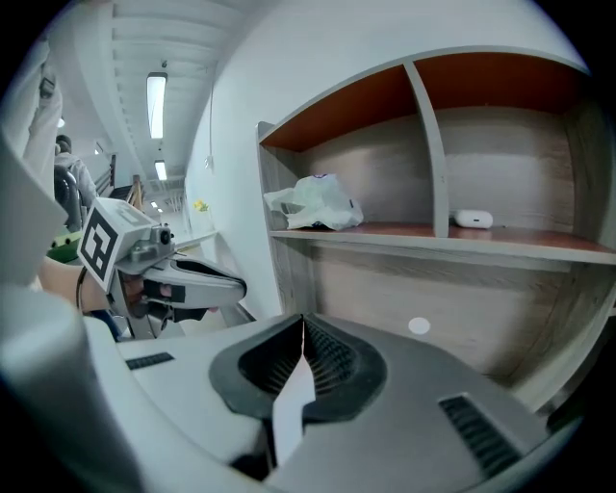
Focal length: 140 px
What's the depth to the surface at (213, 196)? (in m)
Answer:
1.123 m.
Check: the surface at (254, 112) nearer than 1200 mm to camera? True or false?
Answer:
True.
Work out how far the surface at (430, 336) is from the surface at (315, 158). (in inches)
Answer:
20.2 in.
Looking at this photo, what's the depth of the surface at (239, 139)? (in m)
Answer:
0.614 m.
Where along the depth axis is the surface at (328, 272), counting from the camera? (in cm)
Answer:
40.0 cm.
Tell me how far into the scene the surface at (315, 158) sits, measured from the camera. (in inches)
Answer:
13.6 in.
